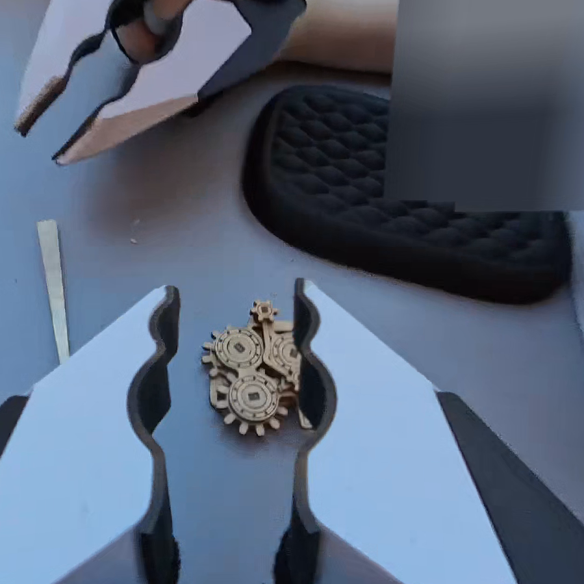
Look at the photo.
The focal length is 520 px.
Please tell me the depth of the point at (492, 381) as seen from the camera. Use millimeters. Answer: 257 mm.
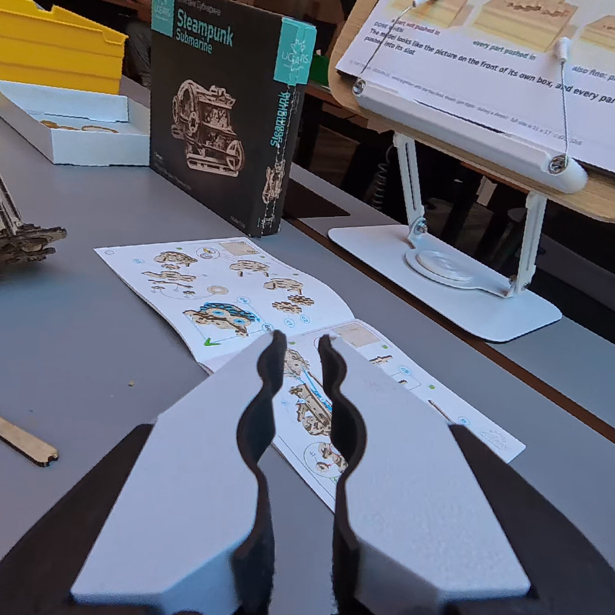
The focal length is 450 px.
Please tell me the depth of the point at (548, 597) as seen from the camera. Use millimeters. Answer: 57 mm.
